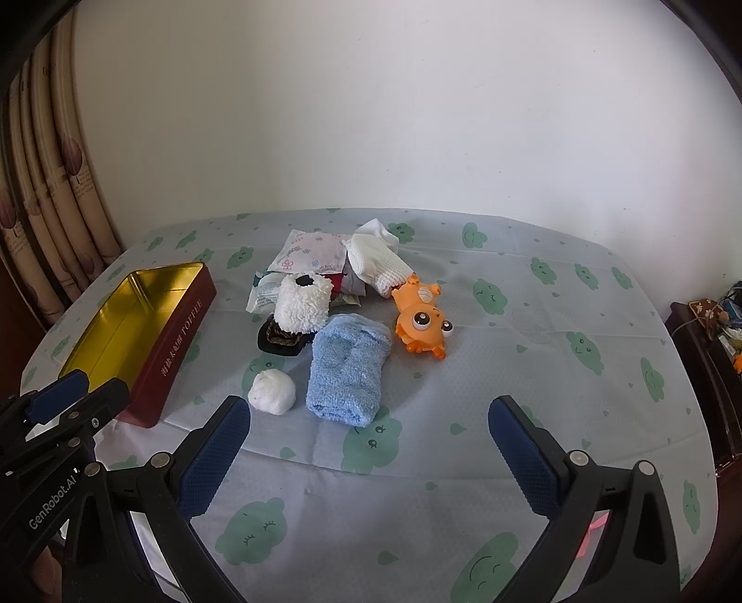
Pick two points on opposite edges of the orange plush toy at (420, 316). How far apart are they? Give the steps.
True span ≈ 7.8 cm
Endpoints: (408, 279), (431, 351)
Span in the image = √((431 − 408)² + (351 − 279)²) = 76 px
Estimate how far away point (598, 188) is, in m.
0.386
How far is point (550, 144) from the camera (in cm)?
37.0
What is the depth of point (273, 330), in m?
0.279
